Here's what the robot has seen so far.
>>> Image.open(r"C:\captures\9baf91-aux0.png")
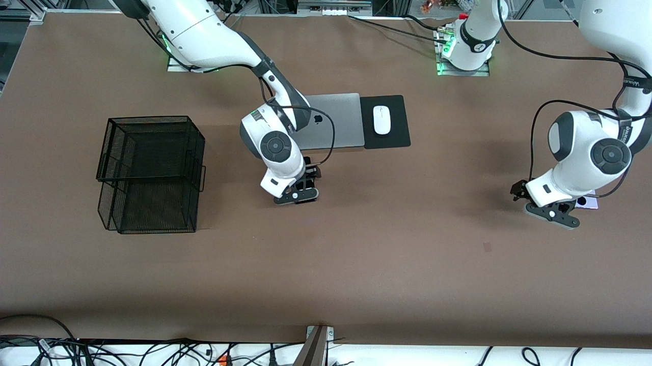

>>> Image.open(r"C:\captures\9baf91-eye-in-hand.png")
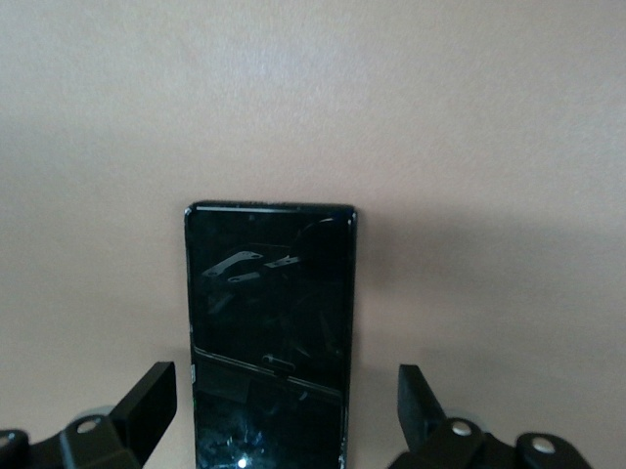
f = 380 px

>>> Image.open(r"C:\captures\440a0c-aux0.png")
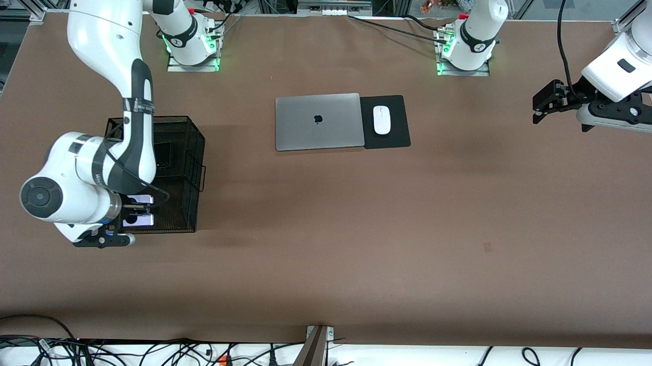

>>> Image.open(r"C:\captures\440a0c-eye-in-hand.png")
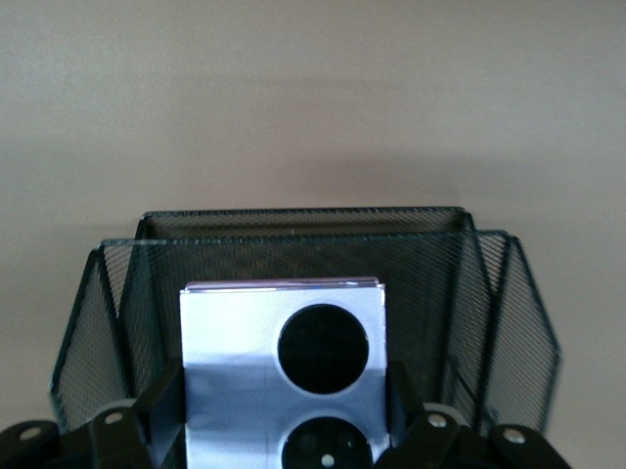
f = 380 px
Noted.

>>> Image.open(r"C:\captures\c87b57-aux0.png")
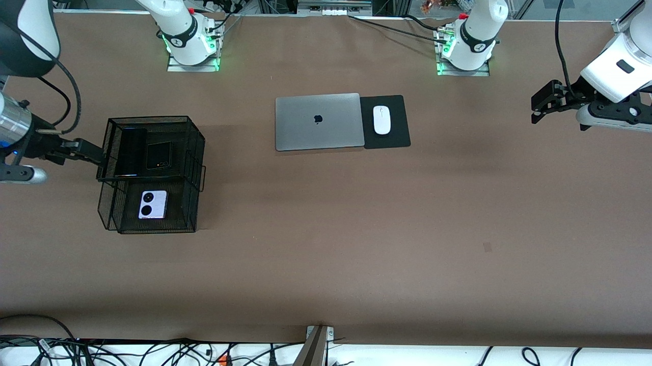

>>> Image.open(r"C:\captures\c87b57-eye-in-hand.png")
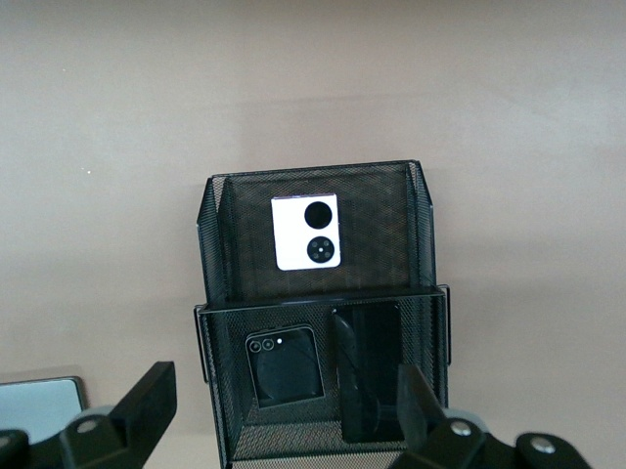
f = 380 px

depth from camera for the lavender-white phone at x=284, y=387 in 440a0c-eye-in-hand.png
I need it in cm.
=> 14 centimetres
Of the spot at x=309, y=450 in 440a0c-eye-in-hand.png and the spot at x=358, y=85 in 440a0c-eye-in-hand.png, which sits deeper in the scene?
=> The spot at x=358, y=85 in 440a0c-eye-in-hand.png
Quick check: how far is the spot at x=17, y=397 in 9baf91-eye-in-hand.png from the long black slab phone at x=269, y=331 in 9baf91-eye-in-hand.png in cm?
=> 14 centimetres
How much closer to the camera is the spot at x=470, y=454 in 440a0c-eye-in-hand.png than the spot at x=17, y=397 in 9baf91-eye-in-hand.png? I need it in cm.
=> 9 centimetres
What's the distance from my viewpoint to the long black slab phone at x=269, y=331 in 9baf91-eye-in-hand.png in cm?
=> 16 centimetres
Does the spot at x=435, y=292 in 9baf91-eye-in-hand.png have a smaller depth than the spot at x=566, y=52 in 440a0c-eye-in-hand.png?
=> Yes
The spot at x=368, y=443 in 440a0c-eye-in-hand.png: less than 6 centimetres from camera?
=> No
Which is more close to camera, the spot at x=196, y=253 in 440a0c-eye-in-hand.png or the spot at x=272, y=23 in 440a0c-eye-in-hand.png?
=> The spot at x=272, y=23 in 440a0c-eye-in-hand.png
